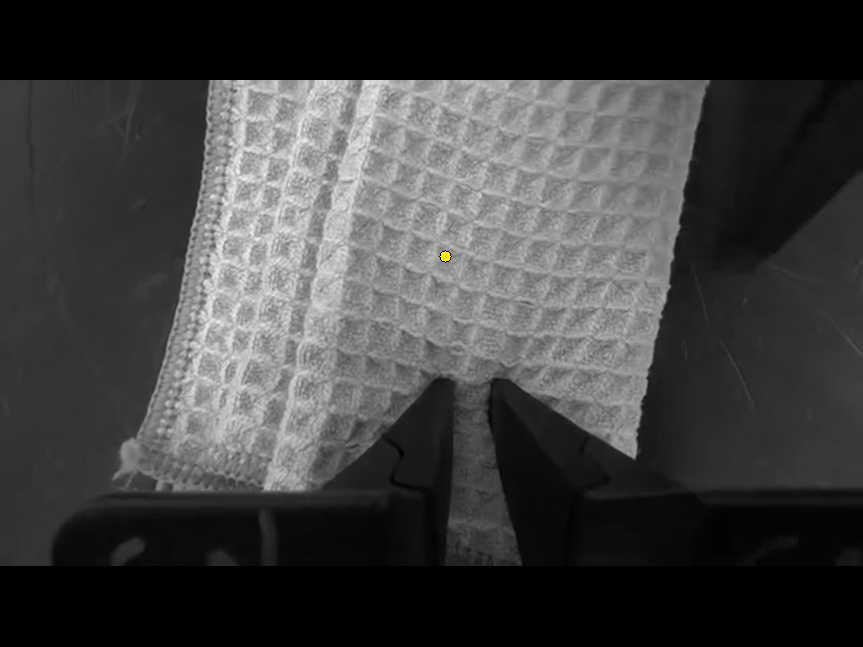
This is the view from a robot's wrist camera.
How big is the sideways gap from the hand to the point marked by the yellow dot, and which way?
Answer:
Looks like 8 mm to the left.
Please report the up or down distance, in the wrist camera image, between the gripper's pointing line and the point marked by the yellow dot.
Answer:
Shift 37 mm up to line up.
